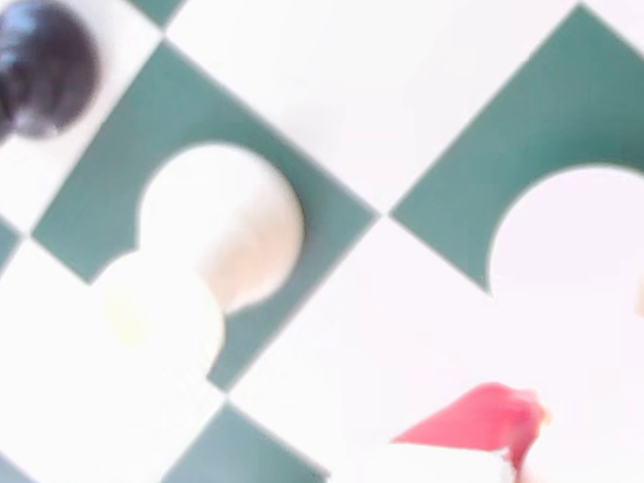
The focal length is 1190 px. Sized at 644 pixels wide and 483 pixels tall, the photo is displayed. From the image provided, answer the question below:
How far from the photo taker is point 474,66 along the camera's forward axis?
0.466ft

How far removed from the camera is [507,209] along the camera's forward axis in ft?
0.488

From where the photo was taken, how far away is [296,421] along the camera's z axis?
0.546ft

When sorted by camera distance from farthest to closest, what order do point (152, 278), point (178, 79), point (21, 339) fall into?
point (21, 339) → point (178, 79) → point (152, 278)

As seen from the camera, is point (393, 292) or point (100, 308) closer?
point (100, 308)

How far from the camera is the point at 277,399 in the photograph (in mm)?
165

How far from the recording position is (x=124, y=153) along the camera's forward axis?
6.12 inches

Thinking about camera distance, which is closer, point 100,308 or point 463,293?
point 100,308

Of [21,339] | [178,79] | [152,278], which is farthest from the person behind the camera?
[21,339]

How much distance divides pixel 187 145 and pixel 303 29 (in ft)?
0.074

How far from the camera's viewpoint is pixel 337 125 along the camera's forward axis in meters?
0.148

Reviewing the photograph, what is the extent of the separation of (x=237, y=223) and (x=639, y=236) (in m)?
0.047

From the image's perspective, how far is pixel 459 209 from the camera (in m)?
0.150

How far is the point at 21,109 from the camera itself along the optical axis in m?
0.142

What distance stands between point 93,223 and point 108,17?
0.029 m

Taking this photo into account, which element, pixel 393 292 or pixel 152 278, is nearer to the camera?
pixel 152 278

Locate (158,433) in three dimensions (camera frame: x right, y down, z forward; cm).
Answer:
(-2.5, 2.9, 17.2)

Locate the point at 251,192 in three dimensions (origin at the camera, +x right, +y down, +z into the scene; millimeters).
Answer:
(-9, -6, 146)

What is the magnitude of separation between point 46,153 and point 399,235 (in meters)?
0.051

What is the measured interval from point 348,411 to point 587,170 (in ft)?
0.169

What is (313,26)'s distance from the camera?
0.472 ft

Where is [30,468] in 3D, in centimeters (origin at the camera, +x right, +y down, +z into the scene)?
(-4.9, 3.7, 18.0)
